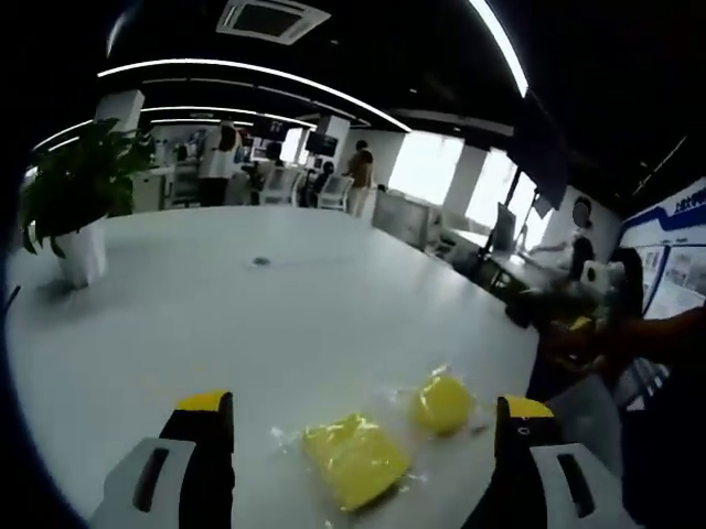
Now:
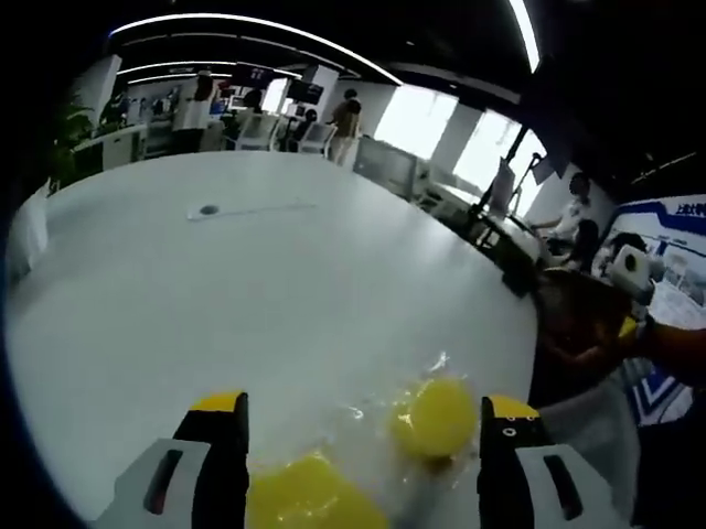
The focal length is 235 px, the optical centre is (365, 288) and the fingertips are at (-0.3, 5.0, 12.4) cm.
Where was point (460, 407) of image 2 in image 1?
[460, 395]
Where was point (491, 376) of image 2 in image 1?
[491, 384]
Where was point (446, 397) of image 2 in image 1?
[448, 387]
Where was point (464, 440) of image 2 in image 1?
[465, 420]
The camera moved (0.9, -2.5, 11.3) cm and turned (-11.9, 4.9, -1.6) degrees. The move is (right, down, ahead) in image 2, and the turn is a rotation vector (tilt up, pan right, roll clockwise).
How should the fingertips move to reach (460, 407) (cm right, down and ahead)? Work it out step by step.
Same point in image 1: (460, 395)
Lens distortion: significant, but it mostly cancels in the depth
Without the rotation = (460, 395) rotated by (11.9, -4.9, 1.6) degrees = (430, 340)
Parallax in y = 340 − 407 = -67 px
Pixels from centre = 340 − 288 = 52 px
Depth = (focal length × move down − pixels from centre × move ahead) ÷ parallax = (235 × (-2.5) − 52 × 11.3) ÷ (-67) = (-587.5 − 587.6) ÷ (-67) = -1175.1 ÷ (-67) = 17.5 cm
Right of the camera ≈ 8.5 cm
Down from the camera ≈ 10.4 cm
From the fingertips = (right, down, depth) − fingertips = (8.5, 10.4, 17.5) − (-0.3, 5.0, 12.4) = (8.8, 5.4, 5.1) cm
Between the fingers? no
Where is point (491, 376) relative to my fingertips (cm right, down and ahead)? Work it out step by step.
Same point in image 1: (491, 384)
Lens distortion: too large to triangulate
Depth ≈ 28.4 cm
Right of the camera ≈ 18.1 cm
Down from the camera ≈ 12.6 cm
From the fingertips = (right, down, depth) − fingertips = (18.1, 12.6, 28.4) − (-0.3, 5.0, 12.4) = (18.4, 7.6, 16.0) cm
Between the fingers? no
